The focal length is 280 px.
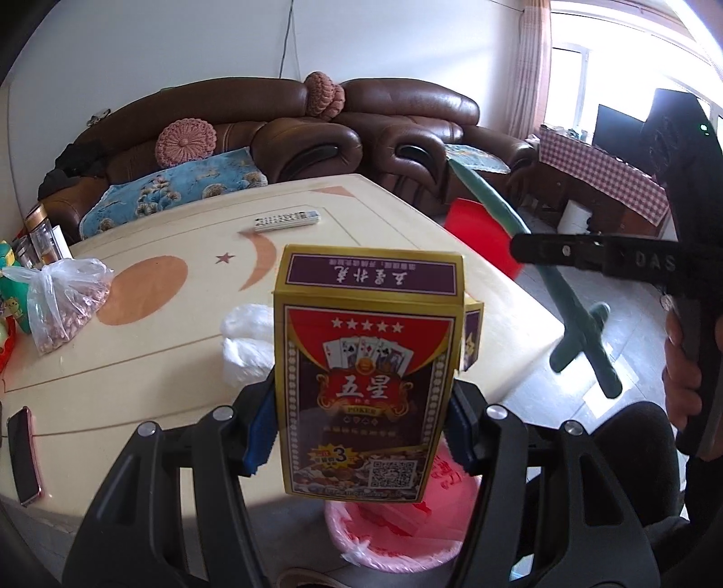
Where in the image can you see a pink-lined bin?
(398, 529)

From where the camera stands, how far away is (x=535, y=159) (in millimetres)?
1797

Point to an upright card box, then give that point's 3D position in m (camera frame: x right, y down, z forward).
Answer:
[368, 362], at (0.002, 0.022, 0.086)

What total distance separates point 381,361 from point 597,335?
138mm

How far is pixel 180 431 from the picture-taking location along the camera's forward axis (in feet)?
0.22

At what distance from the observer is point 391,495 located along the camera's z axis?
0.308ft

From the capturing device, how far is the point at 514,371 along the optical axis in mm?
315

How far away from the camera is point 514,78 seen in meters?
2.06

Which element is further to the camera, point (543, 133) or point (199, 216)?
point (543, 133)

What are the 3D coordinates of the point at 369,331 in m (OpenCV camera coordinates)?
(0.002, 0.012, 0.084)

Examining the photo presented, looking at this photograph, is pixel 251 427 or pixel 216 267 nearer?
pixel 251 427

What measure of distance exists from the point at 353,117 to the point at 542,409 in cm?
180.6

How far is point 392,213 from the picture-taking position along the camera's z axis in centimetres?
64.5

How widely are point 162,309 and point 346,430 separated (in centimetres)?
40.5

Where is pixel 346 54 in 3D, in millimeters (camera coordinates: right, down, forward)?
(-113, -1790, 1537)

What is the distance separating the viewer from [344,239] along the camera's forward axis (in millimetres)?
536

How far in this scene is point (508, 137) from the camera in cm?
174.1

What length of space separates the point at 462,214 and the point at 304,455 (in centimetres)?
76.3

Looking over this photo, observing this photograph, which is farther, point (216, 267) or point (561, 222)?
point (561, 222)
